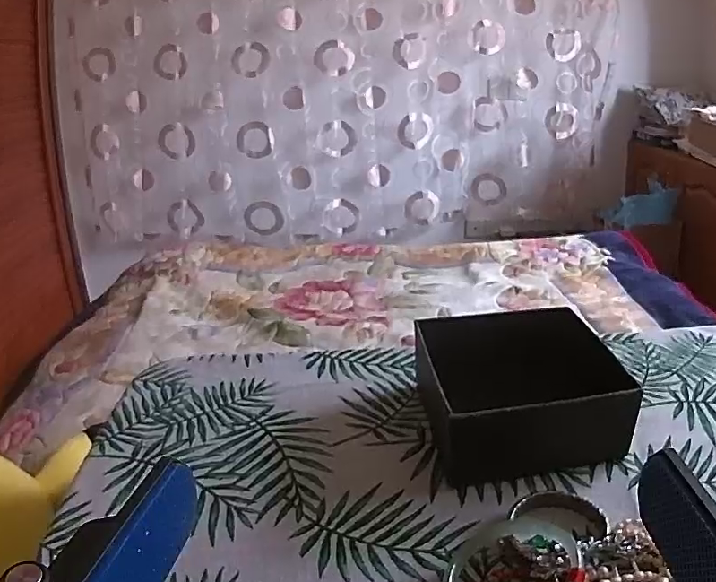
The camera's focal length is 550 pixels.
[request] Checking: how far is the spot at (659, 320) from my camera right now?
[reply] Somewhere near 1.10 m.
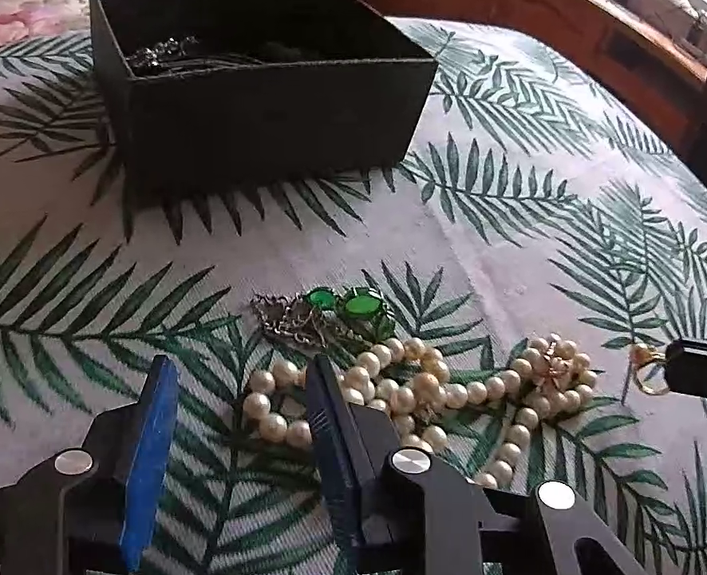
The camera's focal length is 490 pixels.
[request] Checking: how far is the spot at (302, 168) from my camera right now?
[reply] Somewhere near 0.20 m.
